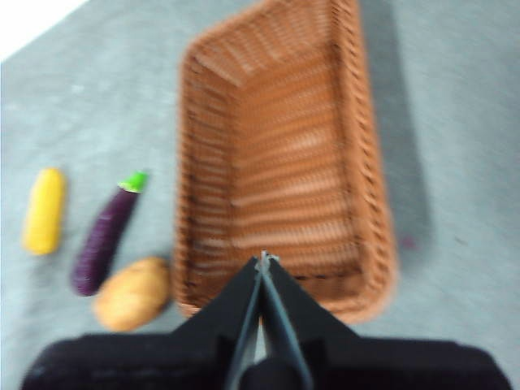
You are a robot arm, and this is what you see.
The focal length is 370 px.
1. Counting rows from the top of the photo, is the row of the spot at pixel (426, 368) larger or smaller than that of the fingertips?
Larger.
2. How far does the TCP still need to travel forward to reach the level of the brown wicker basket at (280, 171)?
21.6 cm.
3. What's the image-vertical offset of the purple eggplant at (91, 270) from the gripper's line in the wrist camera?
16.6 cm down.
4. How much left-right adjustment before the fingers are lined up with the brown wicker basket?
1.4 cm to the right.
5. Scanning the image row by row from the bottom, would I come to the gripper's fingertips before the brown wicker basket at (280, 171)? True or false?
True.
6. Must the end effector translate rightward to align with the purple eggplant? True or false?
False.
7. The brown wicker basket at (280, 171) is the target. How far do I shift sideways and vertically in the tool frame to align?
1.4 cm to the right / 3.3 cm down.
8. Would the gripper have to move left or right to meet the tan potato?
Left.
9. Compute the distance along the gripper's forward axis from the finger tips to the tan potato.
18.4 cm.
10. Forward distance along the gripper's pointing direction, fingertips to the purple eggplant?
25.3 cm.
